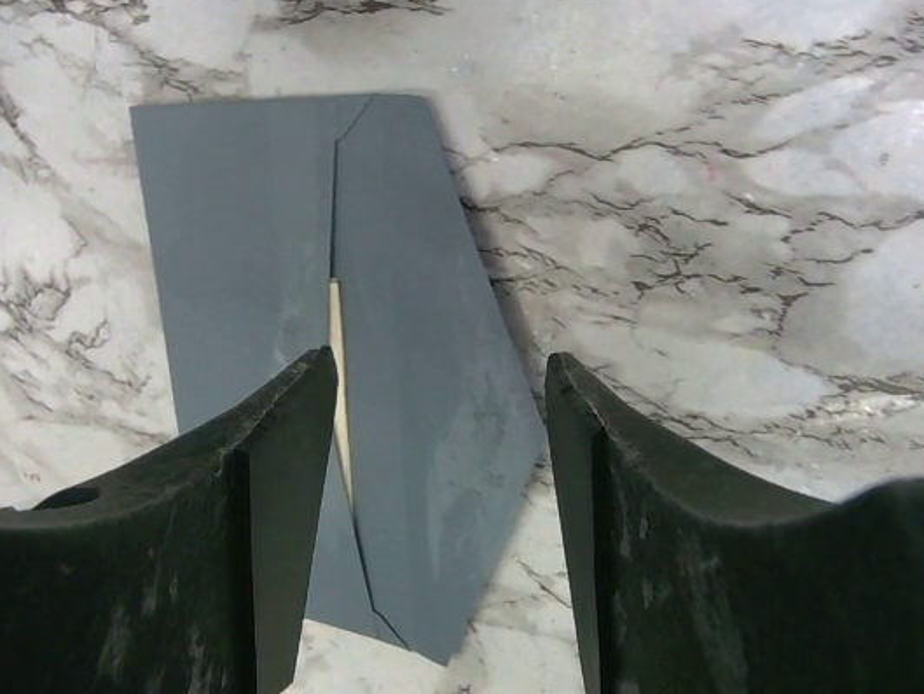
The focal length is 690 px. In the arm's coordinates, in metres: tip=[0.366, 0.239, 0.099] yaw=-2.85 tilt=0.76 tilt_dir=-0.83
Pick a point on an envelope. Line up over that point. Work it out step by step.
Envelope: at (306, 221)
Where the gripper would land: (545, 292)
Offset right in the picture ≈ -0.090 m
Offset up in the picture ≈ 0.022 m
Picture right, in the arm's axes = (cos(yaw), sin(yaw)) = (cos(-2.85), sin(-2.85)) = (-0.958, -0.287)
Picture up, in the arm's axes = (-sin(yaw), cos(yaw)) = (0.287, -0.958)
Move = offset right * picture right + offset up * picture up = -0.090 * (-0.958, -0.287) + 0.022 * (0.287, -0.958) = (0.093, 0.005) m
Target = tip + move = (0.366, 0.239) + (0.093, 0.005) = (0.459, 0.244) m
Length of the move = sqrt(0.093^2 + 0.005^2) = 0.093 m
Lined up to begin with (within 0.02 m)? 0.093 >= 0.02, so no
